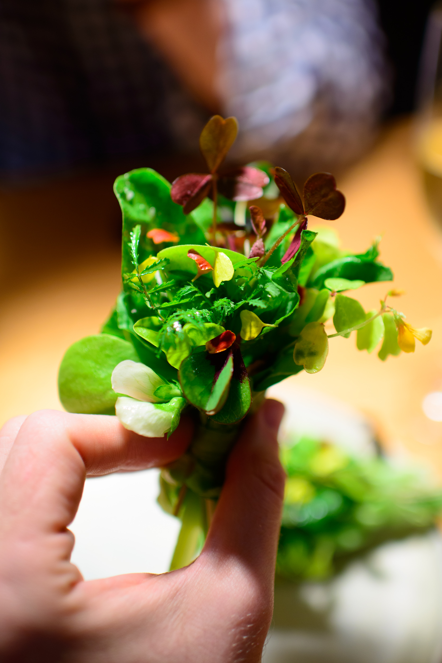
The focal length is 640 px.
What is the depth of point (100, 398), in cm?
17.9
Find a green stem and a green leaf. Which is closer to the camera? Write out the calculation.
Green stem: at (189, 530), depth ≈ 21.1 cm
Green leaf: at (150, 213), depth ≈ 18.5 cm
Depths: 18.5 < 21.1
Closer: green leaf
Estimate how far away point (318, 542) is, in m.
0.277
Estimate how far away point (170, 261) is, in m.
0.162
